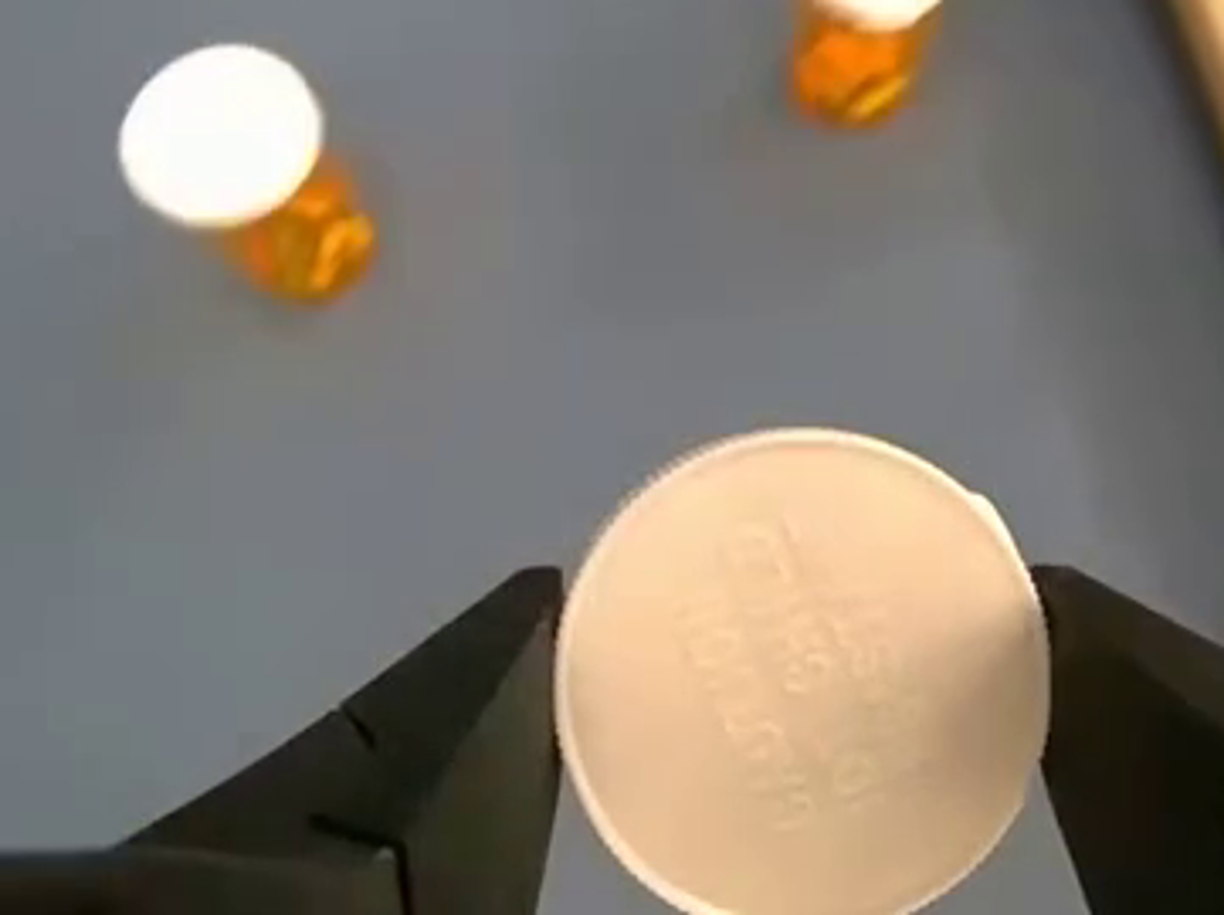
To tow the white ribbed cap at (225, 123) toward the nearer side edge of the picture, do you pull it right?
no
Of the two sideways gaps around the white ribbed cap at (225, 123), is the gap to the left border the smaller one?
yes
